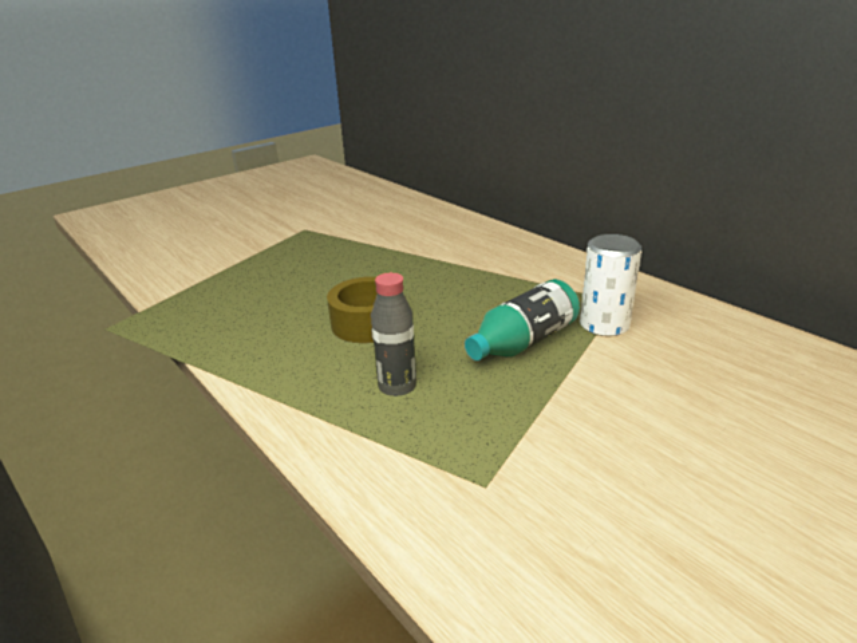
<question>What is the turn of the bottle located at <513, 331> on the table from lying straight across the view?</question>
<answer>42°</answer>
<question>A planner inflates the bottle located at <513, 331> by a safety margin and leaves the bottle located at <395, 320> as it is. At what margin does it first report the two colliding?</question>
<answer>2.6 inches</answer>
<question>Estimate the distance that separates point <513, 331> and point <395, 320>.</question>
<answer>6.2 inches</answer>
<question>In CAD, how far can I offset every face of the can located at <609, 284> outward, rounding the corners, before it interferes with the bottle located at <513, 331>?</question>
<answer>0.3 inches</answer>
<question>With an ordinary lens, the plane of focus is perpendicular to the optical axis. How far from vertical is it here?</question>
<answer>30°</answer>
